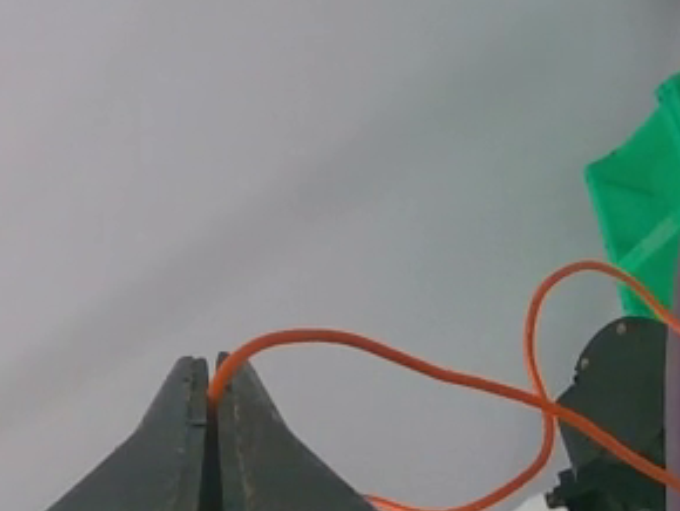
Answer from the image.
Prompt: closer to camera: the spot at x=432, y=125 or the spot at x=631, y=373?
Response: the spot at x=631, y=373

Prompt: What's the length of the vector from the spot at x=198, y=123 to the spot at x=432, y=125? A rough figure will do.
Response: 247 millimetres

Prompt: What's the distance from my viewpoint to the spot at x=198, y=123? A rough figure will do.
Response: 878 millimetres

Prompt: Is it more than 530 millimetres from the camera to the spot at x=266, y=87?
Response: yep

